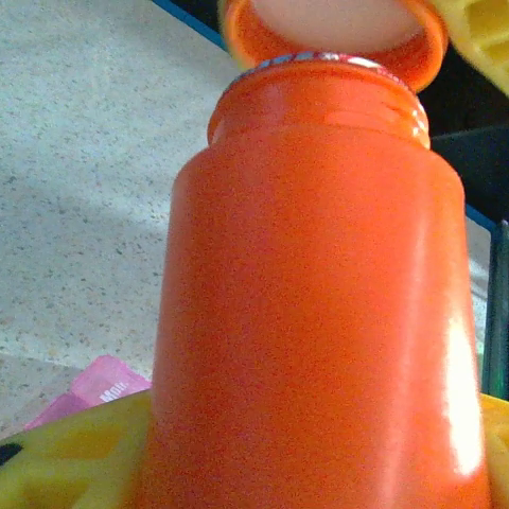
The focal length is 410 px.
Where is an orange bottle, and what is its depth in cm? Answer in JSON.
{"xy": [316, 382], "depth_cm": 4.9}
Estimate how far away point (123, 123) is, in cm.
40.3
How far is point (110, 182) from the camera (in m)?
0.347
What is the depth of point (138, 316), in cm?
28.0
